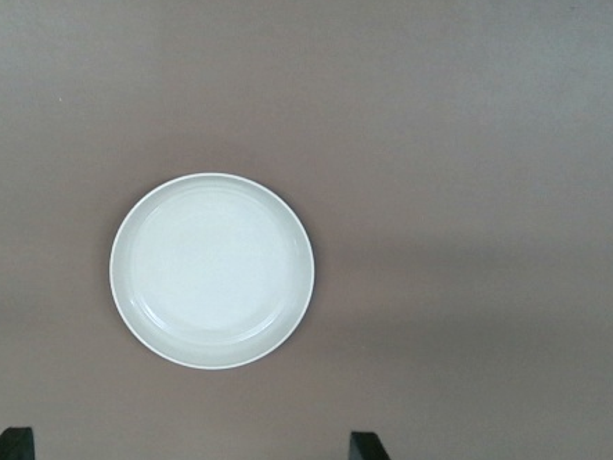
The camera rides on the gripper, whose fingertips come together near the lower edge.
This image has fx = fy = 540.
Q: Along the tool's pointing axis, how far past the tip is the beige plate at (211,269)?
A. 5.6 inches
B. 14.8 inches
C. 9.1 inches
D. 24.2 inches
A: B
